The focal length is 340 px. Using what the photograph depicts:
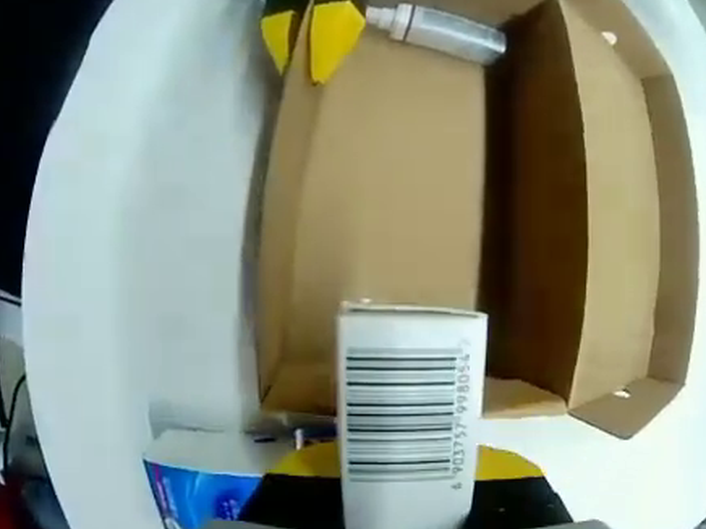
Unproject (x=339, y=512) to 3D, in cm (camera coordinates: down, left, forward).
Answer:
(5.4, 0.5, 6.1)

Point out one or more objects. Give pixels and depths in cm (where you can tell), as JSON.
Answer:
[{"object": "white table", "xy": [122, 224], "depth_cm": 20.4}, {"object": "brown shoe box", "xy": [376, 207], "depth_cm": 22.1}, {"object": "barcode", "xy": [408, 402], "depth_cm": 5.8}, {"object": "clear bottle", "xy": [441, 33]}]

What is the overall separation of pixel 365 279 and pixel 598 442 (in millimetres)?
281

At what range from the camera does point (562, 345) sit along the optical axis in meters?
0.150

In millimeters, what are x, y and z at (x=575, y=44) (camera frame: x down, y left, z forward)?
(-151, -139, 153)

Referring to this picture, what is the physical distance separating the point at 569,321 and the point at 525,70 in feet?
0.603

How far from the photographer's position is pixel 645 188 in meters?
0.187

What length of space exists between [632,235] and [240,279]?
26.2cm

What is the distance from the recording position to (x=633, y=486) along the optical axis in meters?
0.239

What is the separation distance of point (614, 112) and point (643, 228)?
0.291 feet

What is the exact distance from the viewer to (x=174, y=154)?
211 millimetres

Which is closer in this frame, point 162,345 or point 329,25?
point 329,25

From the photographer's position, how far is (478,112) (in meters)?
0.233

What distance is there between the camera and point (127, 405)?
0.196 metres

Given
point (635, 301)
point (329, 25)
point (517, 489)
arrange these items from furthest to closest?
point (635, 301)
point (329, 25)
point (517, 489)

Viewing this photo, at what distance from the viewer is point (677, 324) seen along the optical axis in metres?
0.175

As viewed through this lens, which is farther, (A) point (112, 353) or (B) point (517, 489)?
(A) point (112, 353)

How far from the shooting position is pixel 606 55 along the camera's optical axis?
0.175 metres
